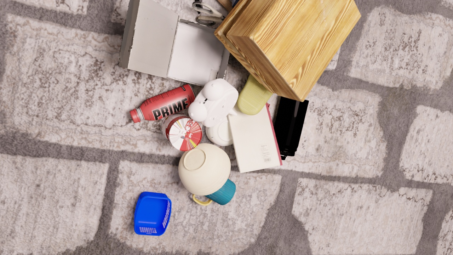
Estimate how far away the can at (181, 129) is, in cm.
87.7
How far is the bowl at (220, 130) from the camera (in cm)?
95.5
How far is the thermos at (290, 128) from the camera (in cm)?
100.9
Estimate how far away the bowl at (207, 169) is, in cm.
88.8
